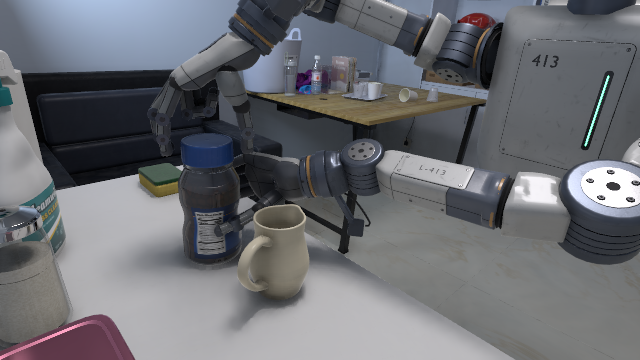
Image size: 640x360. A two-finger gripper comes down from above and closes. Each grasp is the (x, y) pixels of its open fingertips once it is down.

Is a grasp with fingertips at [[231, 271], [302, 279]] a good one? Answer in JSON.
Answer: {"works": false, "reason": "slips"}

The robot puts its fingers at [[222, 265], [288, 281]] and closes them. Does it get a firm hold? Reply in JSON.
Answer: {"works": false, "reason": "off_balance"}

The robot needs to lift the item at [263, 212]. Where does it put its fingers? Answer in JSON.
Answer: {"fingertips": [[248, 238], [309, 244]]}

